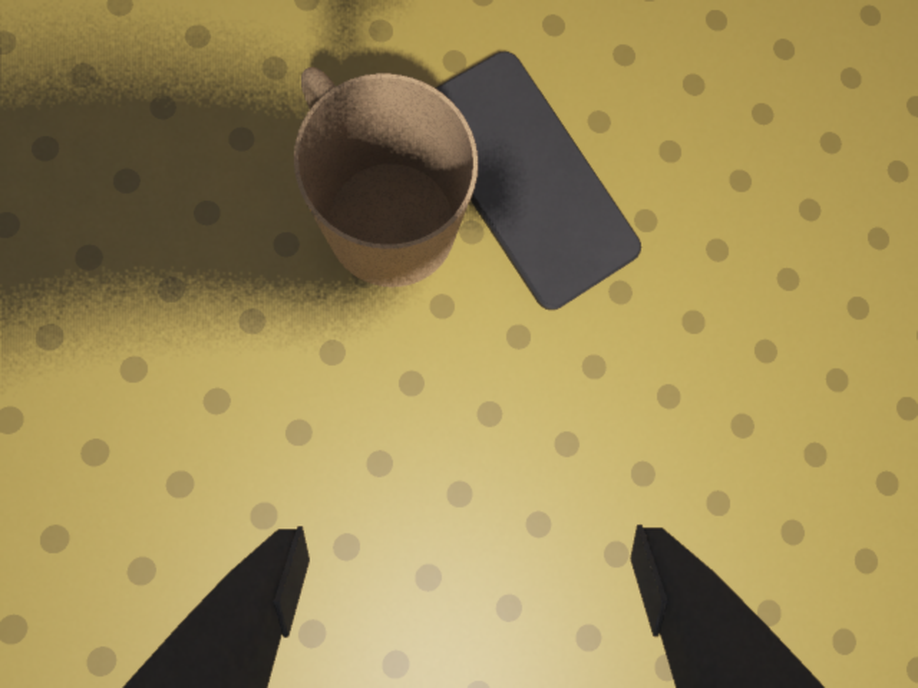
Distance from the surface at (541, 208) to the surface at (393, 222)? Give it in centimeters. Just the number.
8.7
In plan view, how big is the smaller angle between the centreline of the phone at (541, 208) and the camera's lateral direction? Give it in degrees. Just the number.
57
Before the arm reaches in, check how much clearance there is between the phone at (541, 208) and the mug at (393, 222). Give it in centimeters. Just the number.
0.9
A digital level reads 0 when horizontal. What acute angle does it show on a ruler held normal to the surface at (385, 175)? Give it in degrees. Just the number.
90
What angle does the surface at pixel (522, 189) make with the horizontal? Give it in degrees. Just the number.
0
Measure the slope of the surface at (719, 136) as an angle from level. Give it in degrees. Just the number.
0
